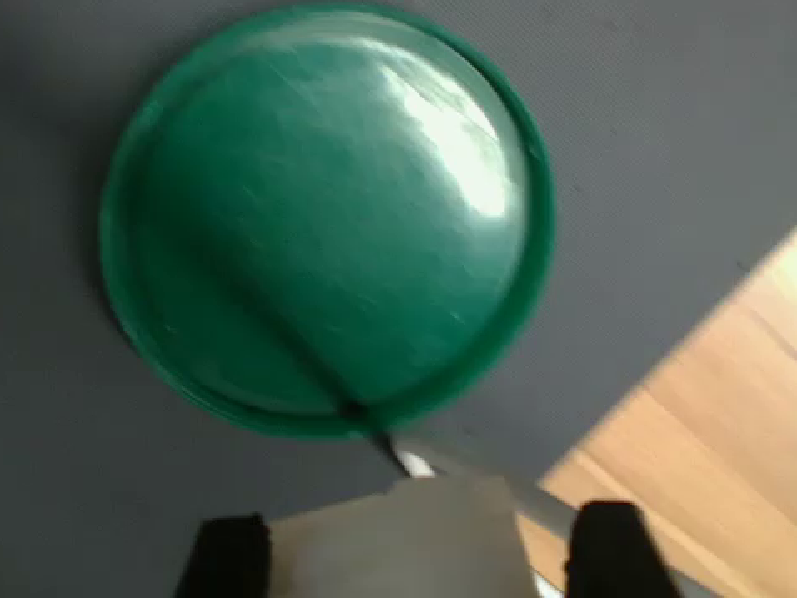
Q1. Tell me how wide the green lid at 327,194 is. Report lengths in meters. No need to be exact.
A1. 0.09 m.

